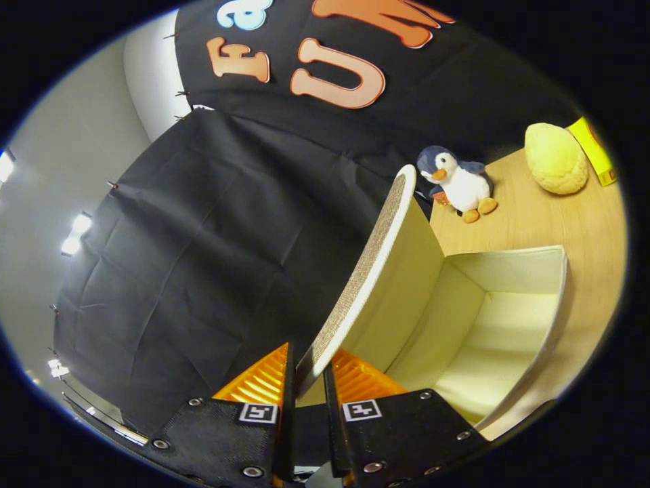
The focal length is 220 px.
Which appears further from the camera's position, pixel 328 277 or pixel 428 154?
pixel 328 277

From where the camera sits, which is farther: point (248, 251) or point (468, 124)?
point (248, 251)

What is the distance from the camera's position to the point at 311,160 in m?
0.969

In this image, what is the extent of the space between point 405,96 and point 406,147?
279 mm

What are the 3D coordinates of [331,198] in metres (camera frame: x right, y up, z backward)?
(0.032, 0.239, -0.996)

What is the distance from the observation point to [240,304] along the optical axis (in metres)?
0.797

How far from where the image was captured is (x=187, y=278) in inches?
30.24

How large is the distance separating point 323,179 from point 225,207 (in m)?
0.464

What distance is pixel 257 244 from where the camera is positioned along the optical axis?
894 mm

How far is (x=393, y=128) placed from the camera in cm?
70.5

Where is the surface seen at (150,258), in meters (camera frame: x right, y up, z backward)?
(-0.746, -0.064, -0.741)

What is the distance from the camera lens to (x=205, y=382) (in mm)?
634

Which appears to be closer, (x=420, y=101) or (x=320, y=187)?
(x=420, y=101)

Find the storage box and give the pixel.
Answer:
(533, 325)

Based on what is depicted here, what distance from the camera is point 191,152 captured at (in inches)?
37.28

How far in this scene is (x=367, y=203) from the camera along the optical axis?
3.240ft

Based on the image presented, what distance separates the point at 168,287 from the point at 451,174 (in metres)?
1.063

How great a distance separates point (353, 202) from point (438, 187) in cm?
48.6
